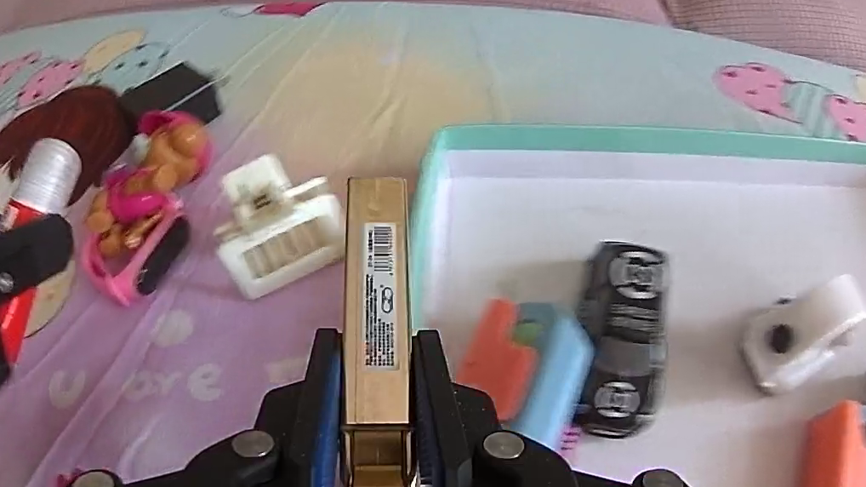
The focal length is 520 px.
closest between the orange-and-blue block and the slim rectangular gold box = the slim rectangular gold box
shallower of the white ribbed clip and the black toy car = the black toy car
distance from camera to the shallow teal-rimmed cardboard tray = 0.205 meters
grip width for the white ribbed clip = 0.051 meters
